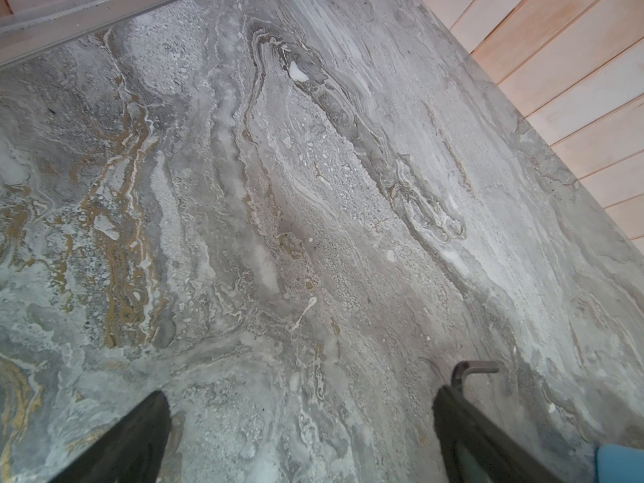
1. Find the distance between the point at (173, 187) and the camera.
Approximately 173 millimeters.
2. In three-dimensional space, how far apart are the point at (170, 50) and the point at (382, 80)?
Approximately 220 millimeters.
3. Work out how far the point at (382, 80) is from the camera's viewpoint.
Approximately 318 millimeters.
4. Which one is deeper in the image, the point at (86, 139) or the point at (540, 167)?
The point at (540, 167).
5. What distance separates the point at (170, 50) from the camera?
Approximately 204 millimeters.
